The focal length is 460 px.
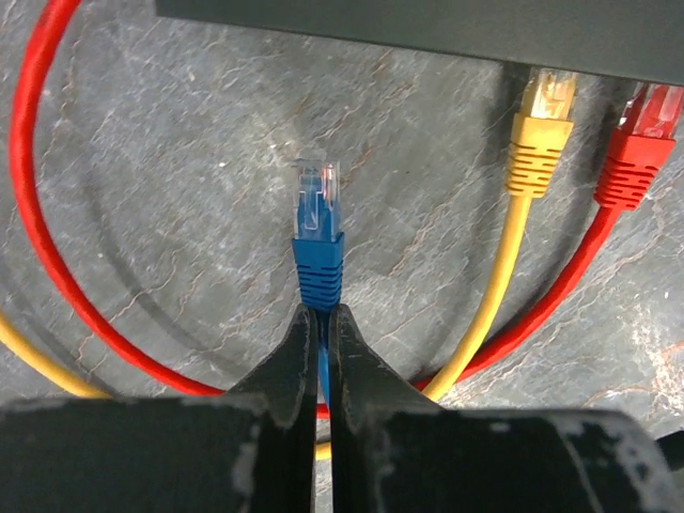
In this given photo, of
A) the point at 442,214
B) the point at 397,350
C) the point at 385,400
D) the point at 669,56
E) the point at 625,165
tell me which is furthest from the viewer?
the point at 397,350

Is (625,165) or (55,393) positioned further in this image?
(55,393)

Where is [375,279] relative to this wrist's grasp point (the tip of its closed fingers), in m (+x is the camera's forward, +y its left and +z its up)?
(0.013, -0.017, 0.011)

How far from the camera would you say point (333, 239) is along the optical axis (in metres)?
0.125

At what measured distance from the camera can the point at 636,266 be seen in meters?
0.156

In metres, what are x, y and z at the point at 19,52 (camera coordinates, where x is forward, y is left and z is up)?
(0.137, 0.097, 0.062)

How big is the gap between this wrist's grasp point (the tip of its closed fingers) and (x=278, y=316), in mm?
28

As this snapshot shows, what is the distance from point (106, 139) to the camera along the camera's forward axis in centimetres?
14.6

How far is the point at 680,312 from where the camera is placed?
163 mm

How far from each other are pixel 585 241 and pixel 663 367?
69mm

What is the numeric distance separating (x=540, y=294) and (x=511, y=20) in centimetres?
9.2

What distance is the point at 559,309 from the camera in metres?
0.164

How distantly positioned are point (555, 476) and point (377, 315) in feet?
0.452

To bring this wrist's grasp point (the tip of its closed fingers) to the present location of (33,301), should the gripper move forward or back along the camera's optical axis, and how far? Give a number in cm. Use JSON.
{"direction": "forward", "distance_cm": 2.4}

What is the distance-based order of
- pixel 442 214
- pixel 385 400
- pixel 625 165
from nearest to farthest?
pixel 385 400, pixel 625 165, pixel 442 214

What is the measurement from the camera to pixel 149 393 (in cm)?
18.9

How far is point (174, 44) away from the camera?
0.134 meters

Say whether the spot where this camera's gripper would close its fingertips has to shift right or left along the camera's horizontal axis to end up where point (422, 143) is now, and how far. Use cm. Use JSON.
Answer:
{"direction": "right", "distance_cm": 3.0}

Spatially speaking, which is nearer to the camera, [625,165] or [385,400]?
[385,400]

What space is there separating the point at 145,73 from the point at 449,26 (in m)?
0.089

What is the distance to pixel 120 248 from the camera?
6.37 inches

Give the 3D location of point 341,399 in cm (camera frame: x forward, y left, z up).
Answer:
(7.8, 0.0, -2.4)

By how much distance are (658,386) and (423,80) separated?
0.145m

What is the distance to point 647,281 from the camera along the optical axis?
0.158 m

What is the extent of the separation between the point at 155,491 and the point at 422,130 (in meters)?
0.129

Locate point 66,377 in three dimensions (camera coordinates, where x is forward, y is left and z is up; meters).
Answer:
(0.177, 0.107, -0.047)
